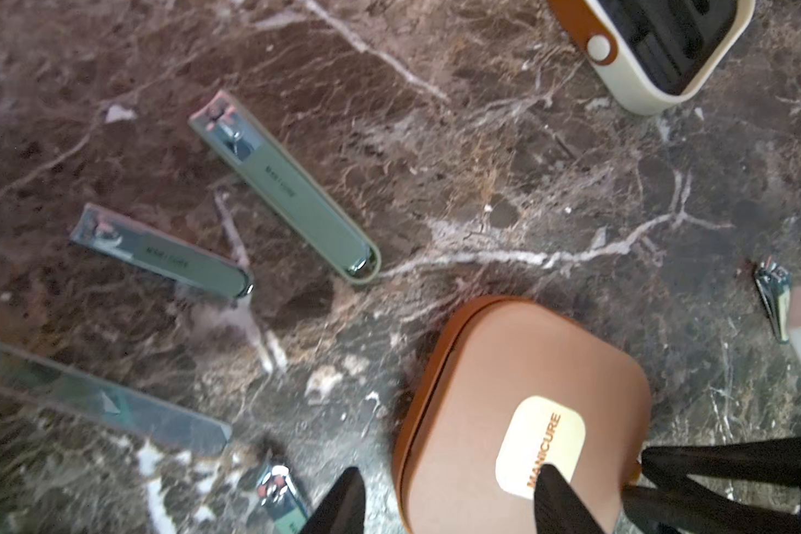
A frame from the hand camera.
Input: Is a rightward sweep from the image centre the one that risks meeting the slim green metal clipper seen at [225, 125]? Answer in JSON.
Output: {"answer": "no"}
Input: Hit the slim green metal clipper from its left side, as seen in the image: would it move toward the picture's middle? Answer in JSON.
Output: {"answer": "yes"}
